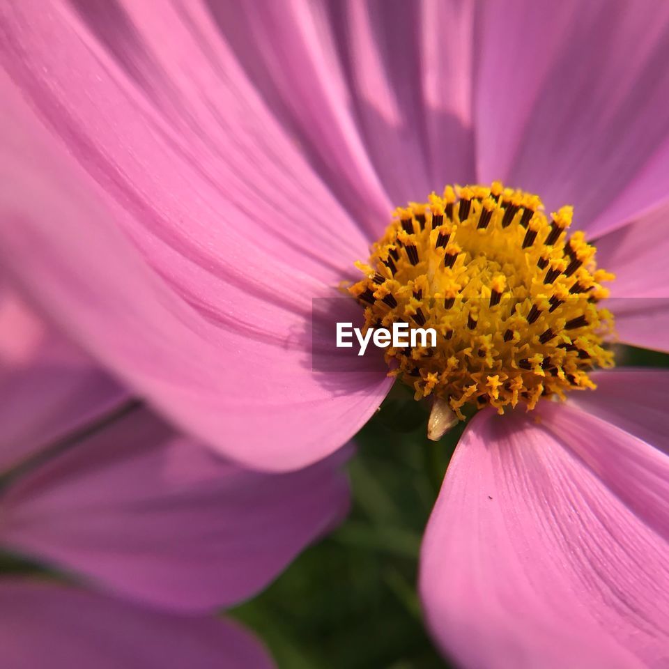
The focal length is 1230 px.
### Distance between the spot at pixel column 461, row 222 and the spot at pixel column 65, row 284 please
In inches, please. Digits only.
1.1

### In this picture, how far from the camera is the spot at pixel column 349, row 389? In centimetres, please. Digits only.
6.4

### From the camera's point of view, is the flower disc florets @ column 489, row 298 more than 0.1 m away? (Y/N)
N

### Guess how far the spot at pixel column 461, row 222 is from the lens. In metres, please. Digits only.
0.071

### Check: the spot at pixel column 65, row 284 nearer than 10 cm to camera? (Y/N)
Y

